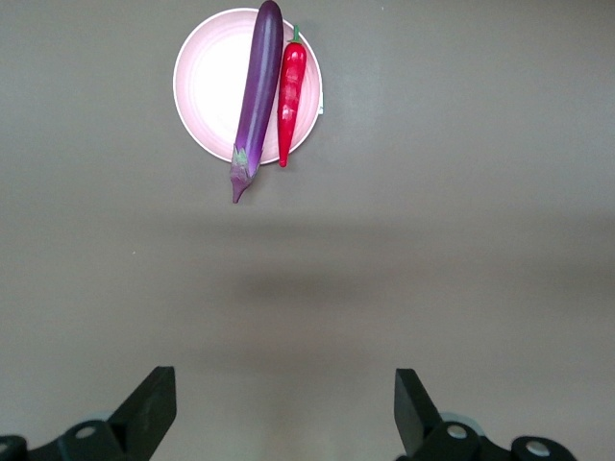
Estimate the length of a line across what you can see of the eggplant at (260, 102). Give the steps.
Actual size ≈ 3.6 cm
Edges: (243, 100), (272, 104)
Size in the image = √((272 - 243)² + (104 - 100)²) = 29 px
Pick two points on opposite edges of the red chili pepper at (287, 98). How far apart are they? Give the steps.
Actual size ≈ 15.6 cm
Edges: (279, 153), (298, 35)
Size in the image = √((298 - 279)² + (153 - 35)²) = 120 px
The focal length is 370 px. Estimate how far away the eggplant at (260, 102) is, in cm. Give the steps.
Distance = focal length · actual size / size in the image = 370 · 3.6 / 29 = 45.9 cm
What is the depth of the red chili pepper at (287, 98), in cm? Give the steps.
Distance = focal length · actual size / size in the image = 370 · 15.6 / 120 = 48.1 cm
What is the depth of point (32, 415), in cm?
61.8
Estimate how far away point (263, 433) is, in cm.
62.7
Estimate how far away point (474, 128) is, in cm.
53.1
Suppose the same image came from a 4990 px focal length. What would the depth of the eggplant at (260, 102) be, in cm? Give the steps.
Distance = focal length · actual size / size in the image = 4990 · 3.6 / 29 = 619.4 cm
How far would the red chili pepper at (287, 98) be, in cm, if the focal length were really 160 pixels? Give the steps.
Distance = focal length · actual size / size in the image = 160 · 15.6 / 120 = 20.8 cm
